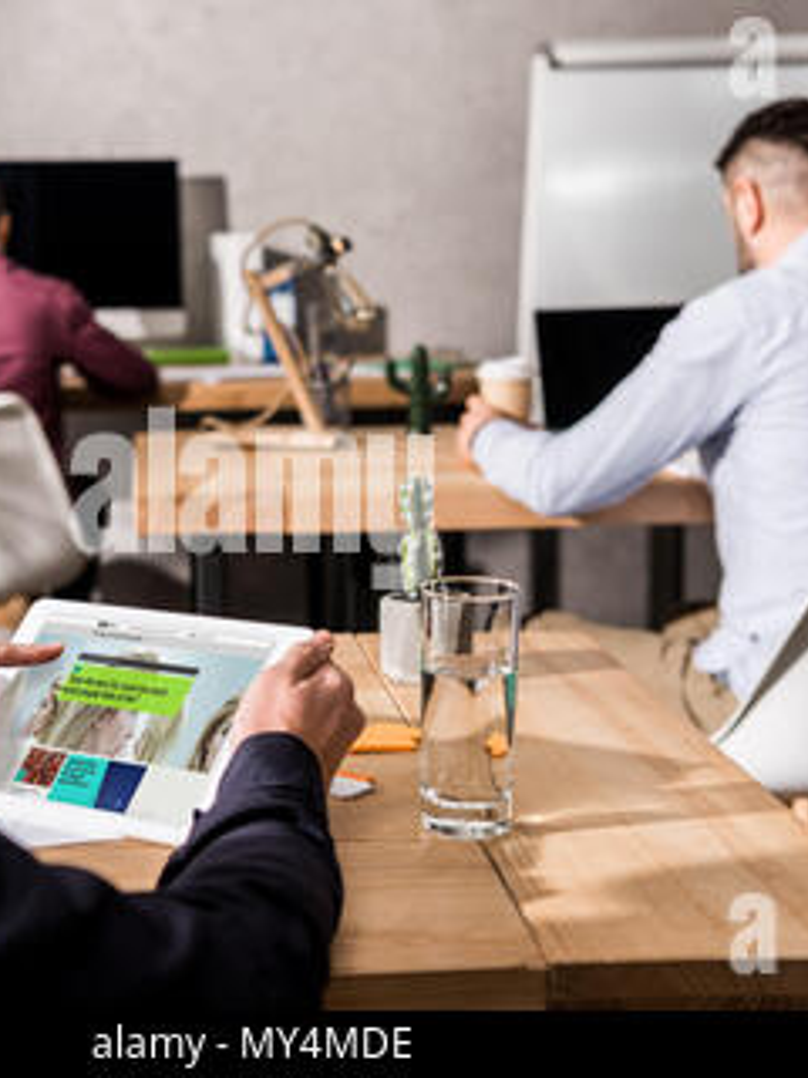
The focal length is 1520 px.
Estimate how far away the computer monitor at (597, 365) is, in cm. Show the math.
Edges: (533, 313), (677, 313)
True size: about 26.4 cm
Size in pixels = 677 - 533 = 144 px
Depth = focal length * true size / size in pixels = 1520 * 26.4 / 144 = 278.7 cm
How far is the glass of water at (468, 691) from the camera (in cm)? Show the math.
Edges: (470, 575), (467, 838)
True size: about 18.5 cm
Size in pixels = sqrt((470 - 467)^2 + (838 - 575)^2) = 263 px
Depth = focal length * true size / size in pixels = 1520 * 18.5 / 263 = 106.9 cm
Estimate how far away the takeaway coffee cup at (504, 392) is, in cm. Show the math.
Edges: (517, 355), (518, 420)
True size: about 11.4 cm
Size in pixels = sqrt((518 - 517)^2 + (420 - 355)^2) = 65 px
Depth = focal length * true size / size in pixels = 1520 * 11.4 / 65 = 266.6 cm
